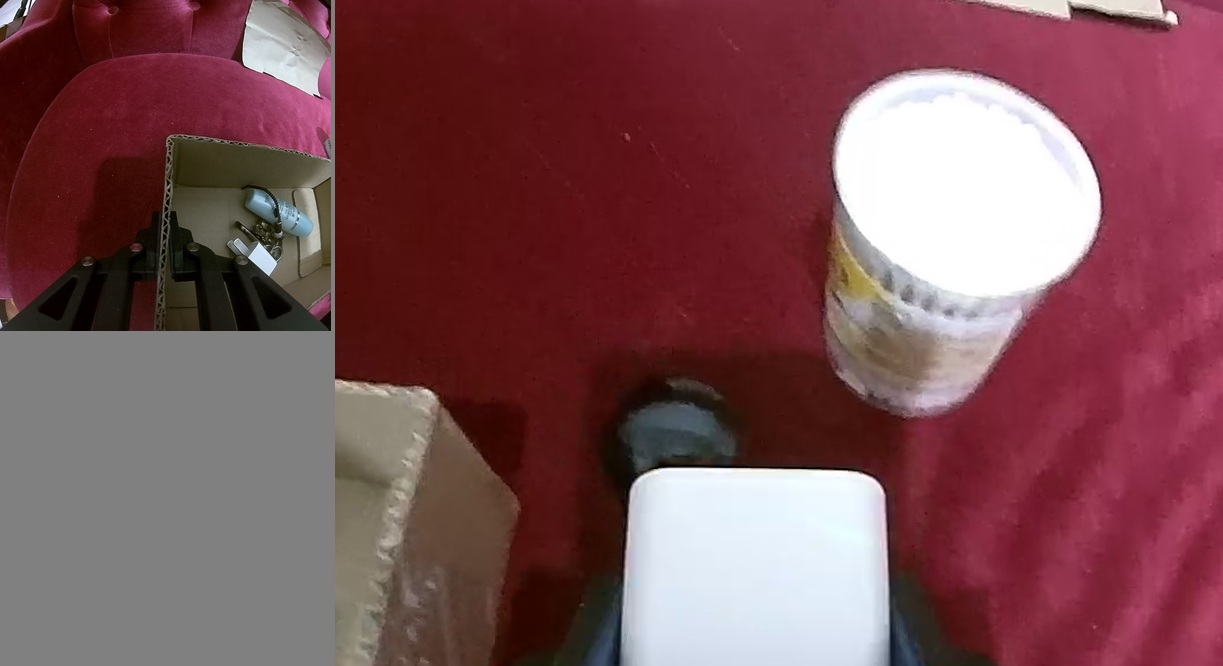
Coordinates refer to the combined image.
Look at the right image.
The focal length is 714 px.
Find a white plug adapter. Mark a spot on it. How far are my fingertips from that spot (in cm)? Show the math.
Where the fingertips would meet: at (763, 602), depth ≈ 12.9 cm
White plug adapter: at (754, 625), depth ≈ 10.0 cm
Ahead = object depth - fingertip depth = 10.0 - 12.9 = -2.9 cm
Right of the fingertips ≈ -0.2 cm
Down from the fingertips ≈ -0.5 cm
Distance = sqrt(ahead^2 + right^2 + down^2) = sqrt((-2.9)^2 + (-0.2)^2 + (-0.5)^2) = 2.9 cm
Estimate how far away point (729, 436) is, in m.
0.17
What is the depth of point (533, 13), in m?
0.29
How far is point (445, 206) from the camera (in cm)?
24.0
